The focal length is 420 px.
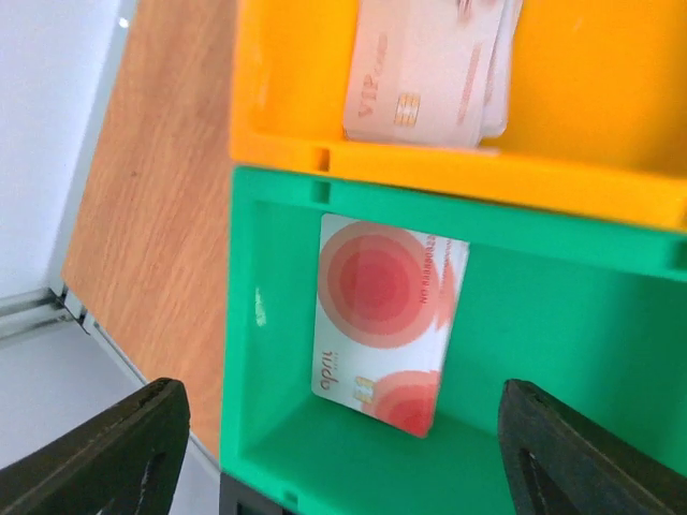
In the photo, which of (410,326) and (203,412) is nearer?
(410,326)

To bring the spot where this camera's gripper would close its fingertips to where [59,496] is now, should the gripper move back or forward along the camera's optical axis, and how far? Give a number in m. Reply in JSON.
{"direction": "back", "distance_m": 0.036}

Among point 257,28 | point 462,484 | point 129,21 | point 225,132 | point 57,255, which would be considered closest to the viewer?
point 257,28

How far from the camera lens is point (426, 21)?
5.95 inches

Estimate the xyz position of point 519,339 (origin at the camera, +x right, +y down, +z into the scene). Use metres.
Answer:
(0.076, 0.036, 0.178)

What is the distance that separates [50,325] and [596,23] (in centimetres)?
45.7

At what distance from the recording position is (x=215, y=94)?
0.233 meters

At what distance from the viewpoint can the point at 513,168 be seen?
0.315 ft

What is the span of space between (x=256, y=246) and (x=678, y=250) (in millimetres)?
113

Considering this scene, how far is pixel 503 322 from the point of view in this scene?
0.589ft

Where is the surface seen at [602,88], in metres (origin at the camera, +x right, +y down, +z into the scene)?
(0.093, -0.059, 0.147)

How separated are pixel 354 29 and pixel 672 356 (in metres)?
0.171

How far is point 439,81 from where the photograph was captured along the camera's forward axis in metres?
0.153

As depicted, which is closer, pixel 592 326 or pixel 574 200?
pixel 574 200

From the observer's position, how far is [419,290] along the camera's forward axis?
0.163 metres

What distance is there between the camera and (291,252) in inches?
6.35

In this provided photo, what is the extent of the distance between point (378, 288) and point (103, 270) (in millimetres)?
240

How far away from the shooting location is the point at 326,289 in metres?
0.182

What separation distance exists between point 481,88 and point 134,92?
0.713ft

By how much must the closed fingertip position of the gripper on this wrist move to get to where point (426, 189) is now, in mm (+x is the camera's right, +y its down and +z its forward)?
(21, -50, 12)

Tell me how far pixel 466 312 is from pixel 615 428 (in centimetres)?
7.2

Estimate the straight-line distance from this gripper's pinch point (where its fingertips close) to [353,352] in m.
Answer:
0.087

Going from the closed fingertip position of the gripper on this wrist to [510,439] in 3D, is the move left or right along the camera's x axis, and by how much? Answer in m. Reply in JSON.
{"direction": "right", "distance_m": 0.037}

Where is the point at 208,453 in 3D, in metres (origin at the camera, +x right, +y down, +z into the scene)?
(-0.100, 0.151, 0.317)

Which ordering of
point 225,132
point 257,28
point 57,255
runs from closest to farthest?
1. point 257,28
2. point 225,132
3. point 57,255

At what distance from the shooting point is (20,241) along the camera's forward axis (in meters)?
0.340

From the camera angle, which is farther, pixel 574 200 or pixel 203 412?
pixel 203 412
